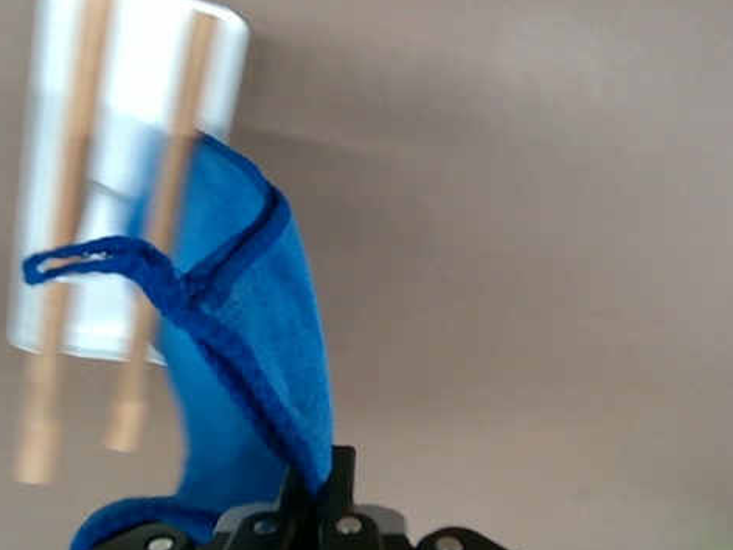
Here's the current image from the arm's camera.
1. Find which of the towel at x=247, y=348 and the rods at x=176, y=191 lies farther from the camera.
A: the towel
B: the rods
B: the rods
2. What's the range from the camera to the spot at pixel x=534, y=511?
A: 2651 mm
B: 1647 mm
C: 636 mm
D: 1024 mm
C: 636 mm
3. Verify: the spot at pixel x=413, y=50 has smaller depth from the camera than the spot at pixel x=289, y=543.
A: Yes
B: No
B: No
